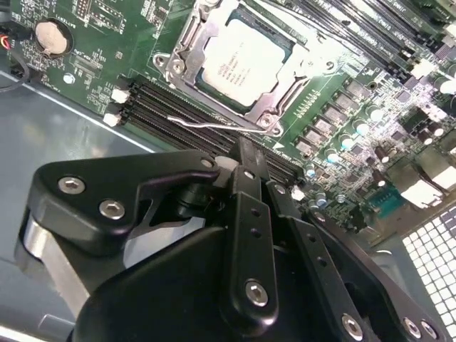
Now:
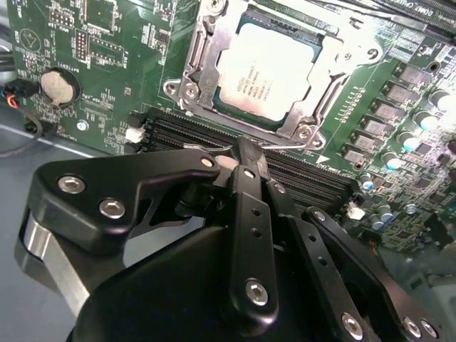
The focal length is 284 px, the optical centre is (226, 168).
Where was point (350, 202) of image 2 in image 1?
[295, 185]
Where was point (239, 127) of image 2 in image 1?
[213, 106]
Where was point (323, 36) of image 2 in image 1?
[294, 43]
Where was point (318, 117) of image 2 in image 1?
[280, 109]
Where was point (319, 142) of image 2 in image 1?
[278, 131]
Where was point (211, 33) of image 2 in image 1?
[204, 20]
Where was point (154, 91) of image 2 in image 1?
[144, 60]
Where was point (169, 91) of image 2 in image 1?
[157, 63]
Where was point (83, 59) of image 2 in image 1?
[82, 17]
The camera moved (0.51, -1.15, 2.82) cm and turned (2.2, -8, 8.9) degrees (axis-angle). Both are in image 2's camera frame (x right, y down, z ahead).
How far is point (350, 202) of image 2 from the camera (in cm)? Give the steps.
Match in image 1: (295, 185)
Lens distortion: small
With the camera's turn undone = (295, 185) rotated by (-2.2, 8, -8.9) degrees = (342, 182)
Disparity in y = 182 - 202 = -20 px
Pixels from centre = 182 - 168 = 14 px
Depth = (focal length * move down - pixels from centre * move ahead) / disparity = (284 * (-1.15) - 14 * 2.82) / (-20) = (-326.6 - 39.48) / (-20) = -366.08 / (-20) = 18.3 cm
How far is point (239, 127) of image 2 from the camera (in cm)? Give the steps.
Match in image 1: (213, 106)
Lens distortion: small
With the camera's turn undone = (213, 106) rotated by (-2.2, 8, -8.9) degrees = (244, 117)
Disparity in y = 117 - 127 = -10 px
Pixels from centre = 117 - 168 = -51 px
Depth = (focal length * move down - pixels from centre * move ahead) / disparity = (284 * (-1.15) - (-51) * 2.82) / (-10) = (-326.6 - (-143.82)) / (-10) = -182.78 / (-10) = 18.3 cm
